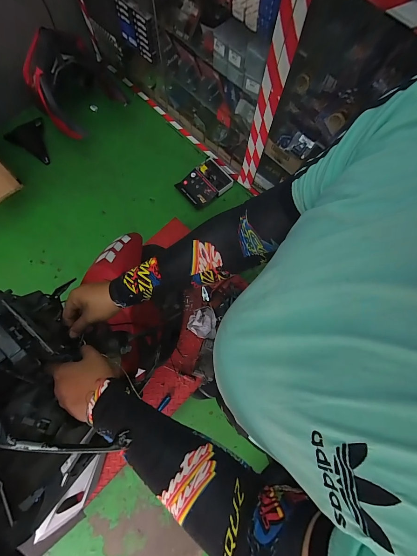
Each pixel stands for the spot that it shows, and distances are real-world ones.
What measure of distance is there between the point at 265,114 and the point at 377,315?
120.9 centimetres

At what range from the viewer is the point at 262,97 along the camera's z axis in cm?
111.7

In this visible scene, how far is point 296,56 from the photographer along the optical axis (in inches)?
36.23

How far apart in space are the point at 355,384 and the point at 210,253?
27.4 centimetres

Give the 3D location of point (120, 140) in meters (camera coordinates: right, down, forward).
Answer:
(-0.505, -0.784, 1.523)

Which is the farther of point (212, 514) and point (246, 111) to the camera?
point (246, 111)

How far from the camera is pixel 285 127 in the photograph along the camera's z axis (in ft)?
4.21

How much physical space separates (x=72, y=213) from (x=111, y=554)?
170.1 cm

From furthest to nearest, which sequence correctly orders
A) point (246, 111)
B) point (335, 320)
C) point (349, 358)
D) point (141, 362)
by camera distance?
point (246, 111) > point (141, 362) > point (335, 320) > point (349, 358)

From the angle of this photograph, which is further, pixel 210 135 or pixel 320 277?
pixel 210 135

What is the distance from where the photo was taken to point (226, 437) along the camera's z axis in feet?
4.03

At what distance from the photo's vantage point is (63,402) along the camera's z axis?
37.2cm

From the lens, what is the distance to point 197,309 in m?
1.25

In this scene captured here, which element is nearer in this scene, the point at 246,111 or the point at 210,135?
the point at 246,111

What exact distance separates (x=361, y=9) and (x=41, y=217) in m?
1.66

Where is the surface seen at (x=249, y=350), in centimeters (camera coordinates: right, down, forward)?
(4.8, 8.7, 30.9)

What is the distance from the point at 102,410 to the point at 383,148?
40.5 cm

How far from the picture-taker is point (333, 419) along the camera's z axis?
0.18 metres

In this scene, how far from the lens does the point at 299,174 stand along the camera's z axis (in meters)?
0.32

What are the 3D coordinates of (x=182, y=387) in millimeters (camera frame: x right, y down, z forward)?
(-122, 508, 1185)

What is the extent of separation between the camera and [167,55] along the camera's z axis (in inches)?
53.94

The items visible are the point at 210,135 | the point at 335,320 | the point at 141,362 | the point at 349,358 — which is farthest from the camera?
the point at 210,135

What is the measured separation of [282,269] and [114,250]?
0.60 meters
